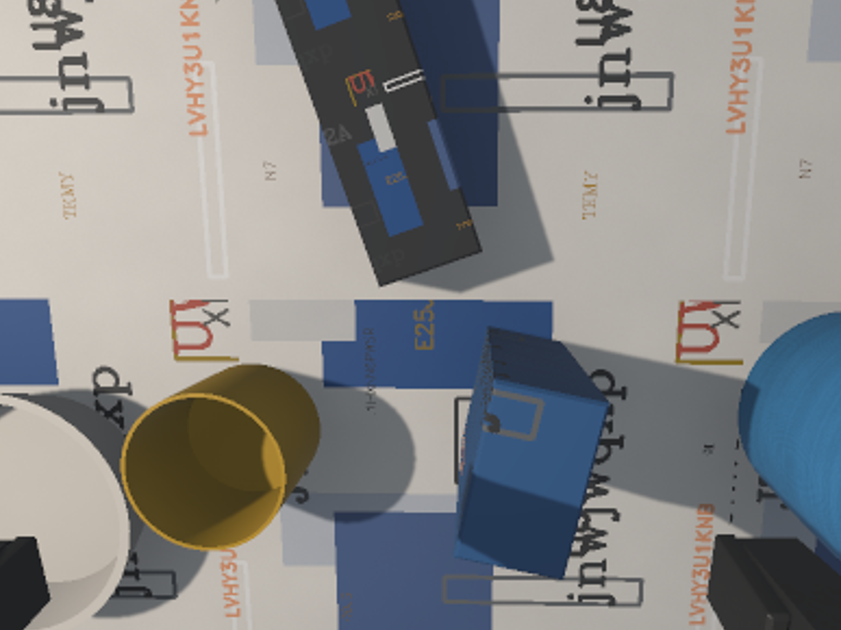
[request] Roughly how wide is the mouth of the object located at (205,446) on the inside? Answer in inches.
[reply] 1.7 inches
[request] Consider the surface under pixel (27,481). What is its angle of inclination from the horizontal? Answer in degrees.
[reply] 0°
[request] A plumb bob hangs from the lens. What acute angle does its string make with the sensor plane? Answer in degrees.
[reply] 81°
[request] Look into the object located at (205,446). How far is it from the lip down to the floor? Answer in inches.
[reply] 1.5 inches
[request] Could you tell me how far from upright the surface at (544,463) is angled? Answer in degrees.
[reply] 90°
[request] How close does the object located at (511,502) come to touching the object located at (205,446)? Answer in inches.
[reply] 1.8 inches
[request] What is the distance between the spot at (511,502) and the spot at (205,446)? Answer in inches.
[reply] 4.8 inches
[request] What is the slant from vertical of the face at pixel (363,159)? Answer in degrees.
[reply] 90°
